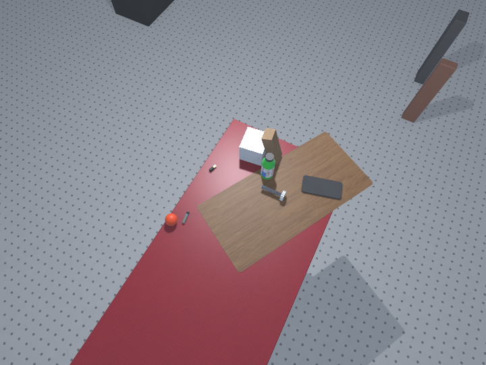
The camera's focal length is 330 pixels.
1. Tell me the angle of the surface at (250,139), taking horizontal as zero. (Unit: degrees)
About 0°
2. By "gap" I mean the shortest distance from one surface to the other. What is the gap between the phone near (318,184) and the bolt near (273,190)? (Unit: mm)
About 62 millimeters
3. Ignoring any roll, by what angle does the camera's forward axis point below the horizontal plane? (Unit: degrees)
About 64°
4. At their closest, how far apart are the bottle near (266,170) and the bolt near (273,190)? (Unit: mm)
About 35 millimeters
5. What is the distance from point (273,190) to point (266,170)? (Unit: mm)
About 79 millimeters
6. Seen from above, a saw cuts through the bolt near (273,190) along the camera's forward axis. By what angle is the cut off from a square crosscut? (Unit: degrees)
About 25°
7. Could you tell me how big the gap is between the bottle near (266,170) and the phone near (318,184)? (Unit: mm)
About 114 millimeters
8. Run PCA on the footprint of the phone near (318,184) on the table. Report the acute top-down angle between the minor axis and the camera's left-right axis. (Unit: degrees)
About 80°
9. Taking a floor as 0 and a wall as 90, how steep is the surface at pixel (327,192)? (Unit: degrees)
About 1°
